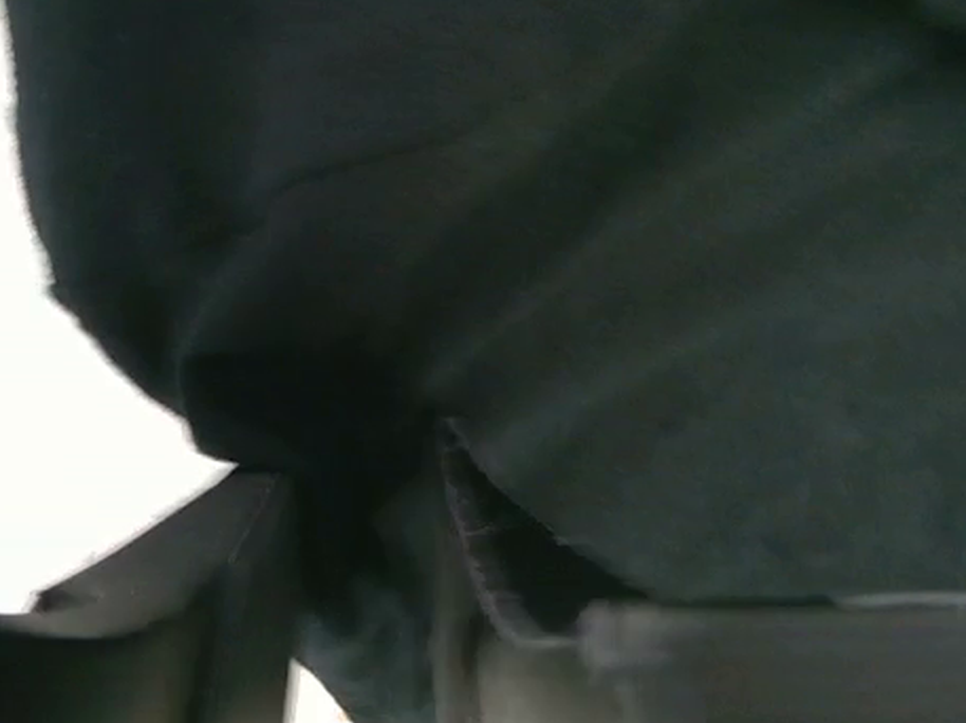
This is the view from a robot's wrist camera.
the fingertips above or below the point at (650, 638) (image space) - above
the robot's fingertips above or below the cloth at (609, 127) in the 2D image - below
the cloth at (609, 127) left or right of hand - right
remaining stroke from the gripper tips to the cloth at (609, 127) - 1 inch
